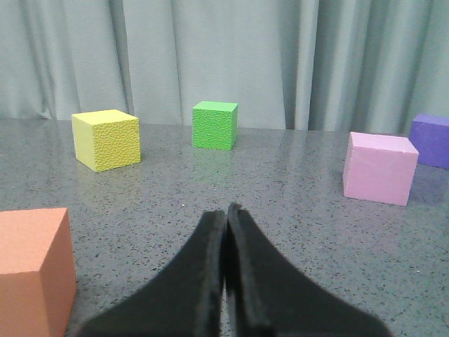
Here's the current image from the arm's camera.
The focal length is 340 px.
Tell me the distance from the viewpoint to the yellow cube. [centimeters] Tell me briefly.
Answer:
Its depth is about 41.1 centimeters.
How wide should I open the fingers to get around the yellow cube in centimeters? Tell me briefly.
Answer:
It measures about 8.4 centimeters.
